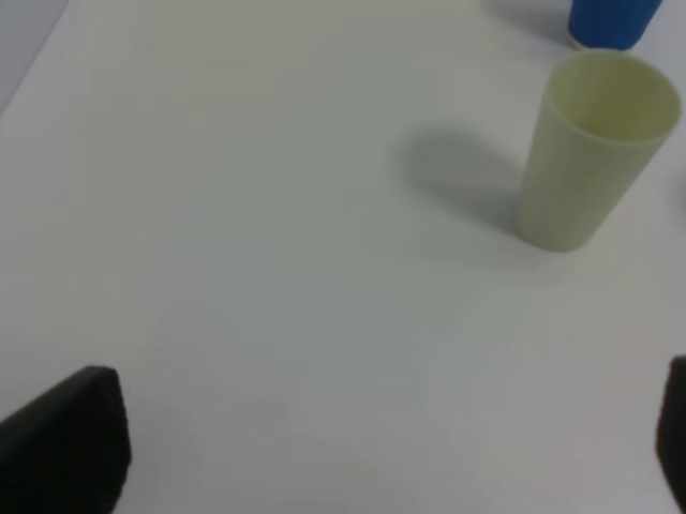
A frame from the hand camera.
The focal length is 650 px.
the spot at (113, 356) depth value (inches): 14.0
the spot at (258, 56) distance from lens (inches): 20.7
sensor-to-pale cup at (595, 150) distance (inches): 12.8
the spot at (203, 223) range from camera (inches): 16.4
